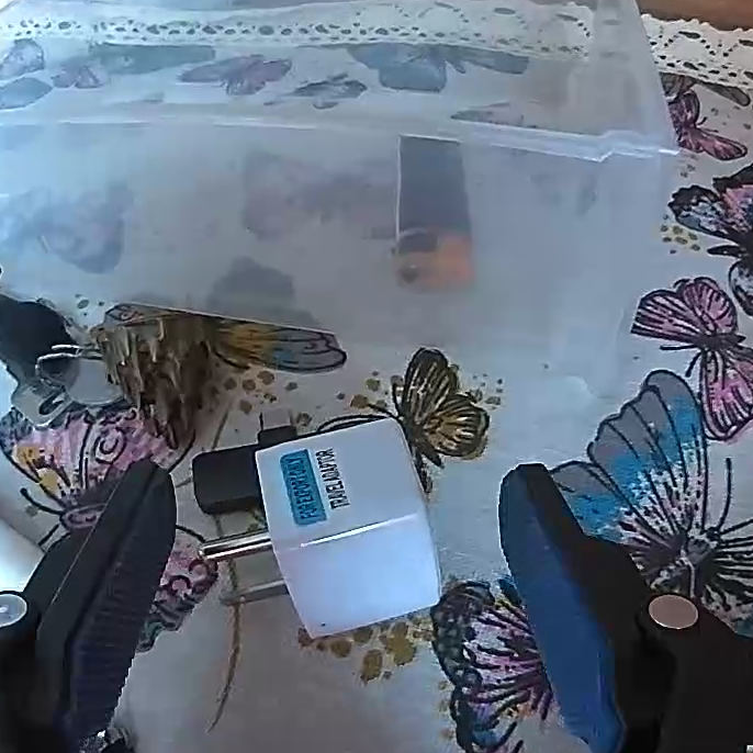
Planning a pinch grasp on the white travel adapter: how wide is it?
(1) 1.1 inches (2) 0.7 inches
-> 1
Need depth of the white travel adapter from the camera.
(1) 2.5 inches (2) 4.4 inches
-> 2
